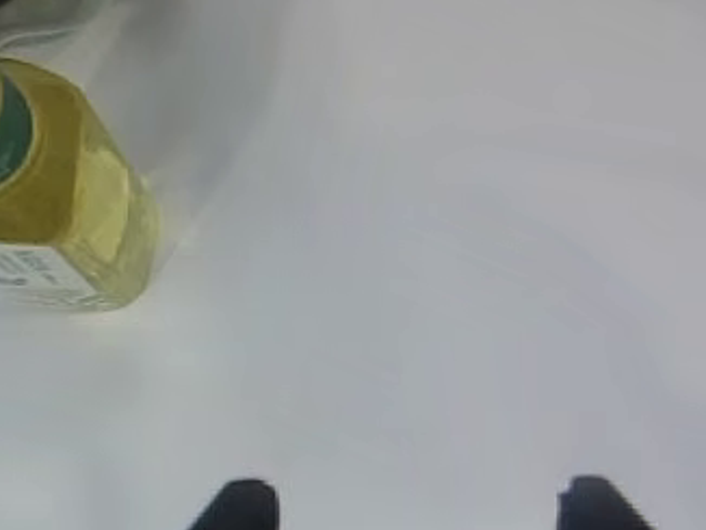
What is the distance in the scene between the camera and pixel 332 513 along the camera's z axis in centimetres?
44.7

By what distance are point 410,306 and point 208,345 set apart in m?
0.089

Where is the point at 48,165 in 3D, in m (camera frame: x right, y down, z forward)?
(-0.094, -0.031, 0.336)

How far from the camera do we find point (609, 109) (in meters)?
0.485

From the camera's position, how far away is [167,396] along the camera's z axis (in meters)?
0.458

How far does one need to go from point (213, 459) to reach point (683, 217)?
23.3cm

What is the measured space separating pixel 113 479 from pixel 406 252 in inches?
6.19

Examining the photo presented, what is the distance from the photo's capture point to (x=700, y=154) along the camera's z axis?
0.480m

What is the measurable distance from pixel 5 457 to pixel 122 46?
0.188 metres

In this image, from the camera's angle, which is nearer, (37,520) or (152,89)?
(37,520)

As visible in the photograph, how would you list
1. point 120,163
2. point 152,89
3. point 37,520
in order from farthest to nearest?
point 152,89, point 37,520, point 120,163

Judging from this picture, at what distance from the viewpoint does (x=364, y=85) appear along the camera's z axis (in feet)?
1.599

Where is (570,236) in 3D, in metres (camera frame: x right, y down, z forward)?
(0.097, -0.013, 0.472)

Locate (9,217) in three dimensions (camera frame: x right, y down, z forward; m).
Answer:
(-0.106, -0.015, 0.335)

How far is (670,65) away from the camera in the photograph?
0.489 meters

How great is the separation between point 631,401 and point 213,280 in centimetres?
18.9

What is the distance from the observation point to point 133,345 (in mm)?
462

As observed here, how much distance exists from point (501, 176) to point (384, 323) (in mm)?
86

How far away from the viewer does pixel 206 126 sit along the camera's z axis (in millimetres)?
483

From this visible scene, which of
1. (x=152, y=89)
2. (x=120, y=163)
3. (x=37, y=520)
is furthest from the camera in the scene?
(x=152, y=89)

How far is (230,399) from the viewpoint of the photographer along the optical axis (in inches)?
18.00

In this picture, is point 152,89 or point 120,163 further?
point 152,89
